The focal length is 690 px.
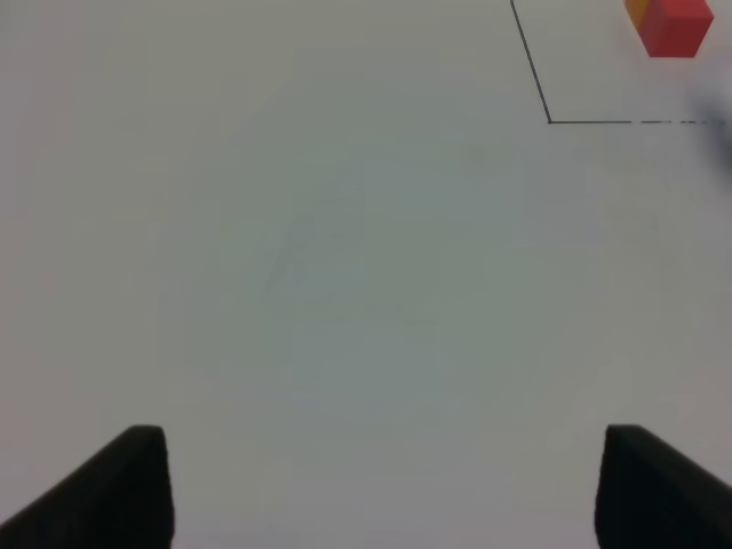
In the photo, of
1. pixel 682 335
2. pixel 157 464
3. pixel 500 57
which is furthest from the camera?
pixel 500 57

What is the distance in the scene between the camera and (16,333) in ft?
1.280

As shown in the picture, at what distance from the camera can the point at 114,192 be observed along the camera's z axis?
0.459m

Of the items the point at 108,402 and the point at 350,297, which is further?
the point at 350,297

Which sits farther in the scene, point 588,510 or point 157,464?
point 588,510

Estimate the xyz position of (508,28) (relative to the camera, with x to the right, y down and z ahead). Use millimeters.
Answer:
(116, -214, 597)

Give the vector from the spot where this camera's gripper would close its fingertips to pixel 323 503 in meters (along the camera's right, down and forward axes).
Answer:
(-0.028, 0.080, 0.219)

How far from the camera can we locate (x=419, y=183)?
0.480 meters

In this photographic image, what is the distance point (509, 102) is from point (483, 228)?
134 mm

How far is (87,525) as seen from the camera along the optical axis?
9.6cm

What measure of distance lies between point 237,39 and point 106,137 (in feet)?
0.473

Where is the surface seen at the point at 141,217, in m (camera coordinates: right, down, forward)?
(-0.148, -0.039, 0.447)

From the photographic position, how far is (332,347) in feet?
1.301

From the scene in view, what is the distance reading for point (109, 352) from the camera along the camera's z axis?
1.269 feet

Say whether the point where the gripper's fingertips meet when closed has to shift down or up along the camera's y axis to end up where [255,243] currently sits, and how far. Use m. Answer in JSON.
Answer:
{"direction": "up", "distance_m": 0.053}

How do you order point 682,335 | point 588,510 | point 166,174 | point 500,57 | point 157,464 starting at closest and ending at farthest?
point 157,464 < point 588,510 < point 682,335 < point 166,174 < point 500,57

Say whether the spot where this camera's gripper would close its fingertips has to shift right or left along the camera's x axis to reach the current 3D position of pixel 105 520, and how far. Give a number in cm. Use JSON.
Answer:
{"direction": "left", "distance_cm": 4.2}

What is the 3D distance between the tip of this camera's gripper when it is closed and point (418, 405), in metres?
0.258

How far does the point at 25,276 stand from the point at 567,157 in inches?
14.48

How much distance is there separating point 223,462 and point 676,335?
27.0cm

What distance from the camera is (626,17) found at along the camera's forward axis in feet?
2.016

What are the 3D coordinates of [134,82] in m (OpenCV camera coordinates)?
(-0.179, -0.147, 0.526)

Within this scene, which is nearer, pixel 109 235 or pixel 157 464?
pixel 157 464

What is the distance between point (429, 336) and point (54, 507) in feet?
1.045

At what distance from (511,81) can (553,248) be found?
0.171 m

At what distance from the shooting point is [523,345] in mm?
405

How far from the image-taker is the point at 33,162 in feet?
1.543
